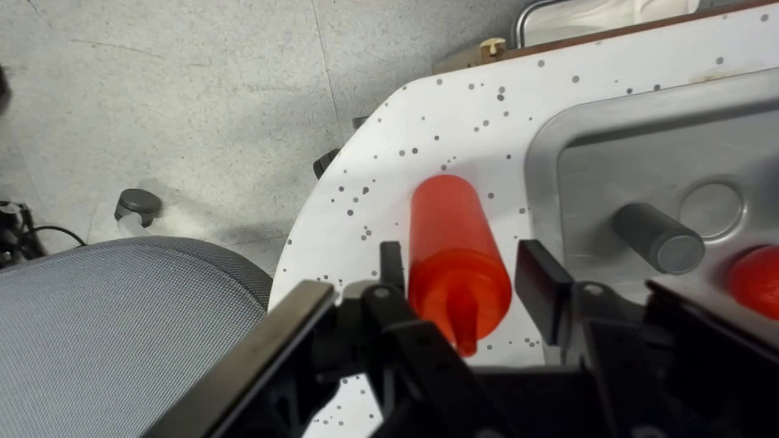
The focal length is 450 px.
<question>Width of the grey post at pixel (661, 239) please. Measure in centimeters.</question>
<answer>Roughly 2.9cm</answer>
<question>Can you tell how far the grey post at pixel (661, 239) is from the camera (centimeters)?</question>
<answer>Roughly 23.8cm</answer>
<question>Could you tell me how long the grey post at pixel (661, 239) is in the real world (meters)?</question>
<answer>Roughly 0.059m</answer>
